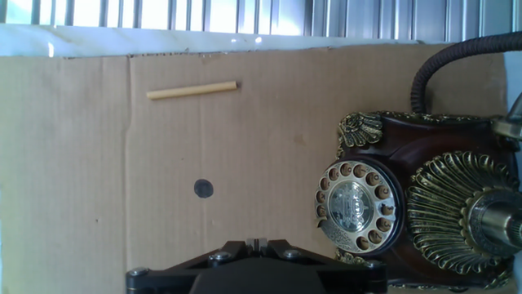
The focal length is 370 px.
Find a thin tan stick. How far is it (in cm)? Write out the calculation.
Location: (192, 90)
Opposite edges: (147, 96), (236, 85)
Span in the image = √((236 - 147)² + (96 - 85)²) = 90 px
True span ≈ 10.1 cm
Depth = focal length · true span / span in the image = 370 · 10.1 / 90 = 41.5 cm
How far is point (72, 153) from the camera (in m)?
0.42
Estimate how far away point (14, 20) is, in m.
0.43
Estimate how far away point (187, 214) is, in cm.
41.8
